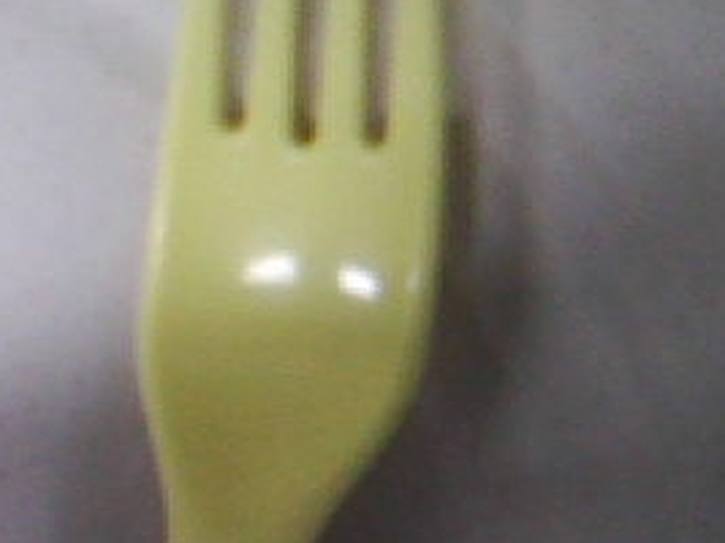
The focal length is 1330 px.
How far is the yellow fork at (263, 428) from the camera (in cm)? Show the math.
Physical size ≈ 1.9 cm
Edge pixels: (148, 416), (383, 442)
Apparent size = sqrt((383 - 148)^2 + (442 - 416)^2) = 236 px
Depth = focal length * physical size / apparent size = 1330 * 1.9 / 236 = 10.7 cm
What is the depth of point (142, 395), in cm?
11.1
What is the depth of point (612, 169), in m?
0.11
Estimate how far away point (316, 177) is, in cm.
10.6
